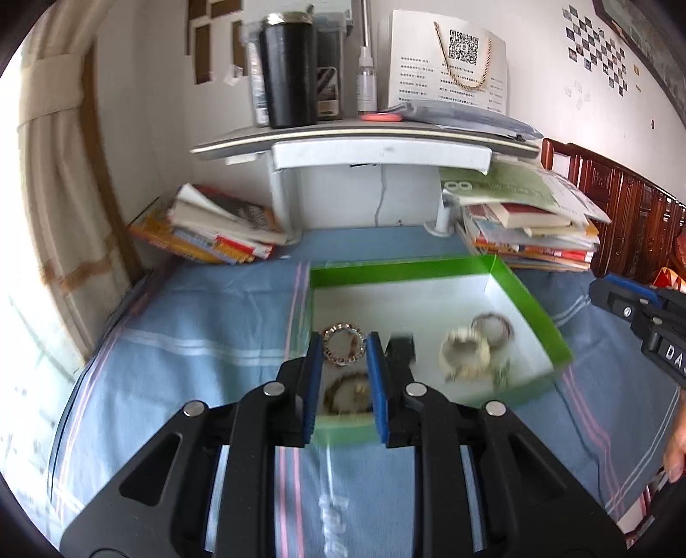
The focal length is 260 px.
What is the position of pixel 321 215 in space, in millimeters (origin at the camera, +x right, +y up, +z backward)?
(-48, 134, -607)

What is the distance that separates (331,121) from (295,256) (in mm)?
262

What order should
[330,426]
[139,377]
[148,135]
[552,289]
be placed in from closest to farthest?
[330,426], [139,377], [552,289], [148,135]

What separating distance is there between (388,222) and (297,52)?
454 mm

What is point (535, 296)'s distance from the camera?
1.189ft

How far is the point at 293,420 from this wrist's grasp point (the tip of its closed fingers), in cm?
6.4

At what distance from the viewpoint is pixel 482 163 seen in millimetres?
259

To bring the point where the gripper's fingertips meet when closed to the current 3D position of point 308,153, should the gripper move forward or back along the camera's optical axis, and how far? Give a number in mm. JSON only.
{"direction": "forward", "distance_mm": 123}

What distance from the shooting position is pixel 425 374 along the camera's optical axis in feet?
0.922

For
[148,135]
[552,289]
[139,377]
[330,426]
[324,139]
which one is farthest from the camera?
[148,135]

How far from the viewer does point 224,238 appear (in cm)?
44.8

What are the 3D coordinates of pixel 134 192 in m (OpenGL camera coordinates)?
(-0.438, 0.168, -0.408)

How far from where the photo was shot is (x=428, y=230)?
57.5 cm

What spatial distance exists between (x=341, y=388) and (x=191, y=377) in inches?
7.62

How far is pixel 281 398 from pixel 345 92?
1.357ft

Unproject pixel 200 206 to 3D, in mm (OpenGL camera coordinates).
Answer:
(-241, 112, -393)

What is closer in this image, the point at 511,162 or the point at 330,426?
the point at 330,426

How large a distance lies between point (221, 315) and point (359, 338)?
0.213m

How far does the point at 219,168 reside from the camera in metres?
0.515

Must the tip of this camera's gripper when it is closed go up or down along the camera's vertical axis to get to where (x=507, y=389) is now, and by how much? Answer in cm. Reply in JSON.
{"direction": "down", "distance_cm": 6.7}

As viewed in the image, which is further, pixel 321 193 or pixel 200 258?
pixel 321 193

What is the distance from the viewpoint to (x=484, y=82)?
32.7 centimetres

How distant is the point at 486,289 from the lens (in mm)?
381

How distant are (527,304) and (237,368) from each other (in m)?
0.379

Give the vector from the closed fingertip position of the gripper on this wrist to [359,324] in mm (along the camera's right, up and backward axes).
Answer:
(24, -35, -220)

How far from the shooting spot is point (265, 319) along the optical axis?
0.365 metres

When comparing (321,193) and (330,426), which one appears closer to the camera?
(330,426)
